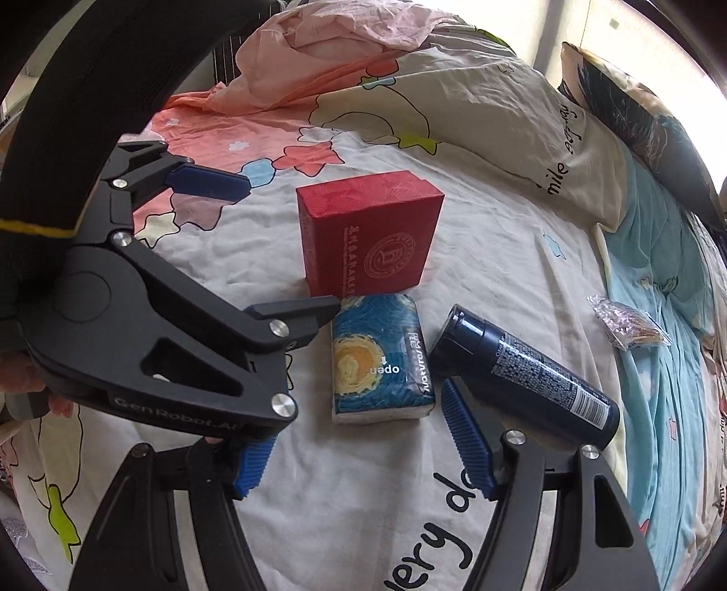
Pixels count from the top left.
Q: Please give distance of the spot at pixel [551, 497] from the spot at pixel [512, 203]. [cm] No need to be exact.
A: About 27 cm.
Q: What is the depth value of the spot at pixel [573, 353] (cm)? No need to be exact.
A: About 16 cm.
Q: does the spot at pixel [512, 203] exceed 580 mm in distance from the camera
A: No.
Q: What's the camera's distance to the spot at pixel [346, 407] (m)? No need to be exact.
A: About 0.11 m.
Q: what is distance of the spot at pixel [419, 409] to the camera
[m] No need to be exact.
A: About 0.12 m.
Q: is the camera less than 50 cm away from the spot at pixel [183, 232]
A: Yes.
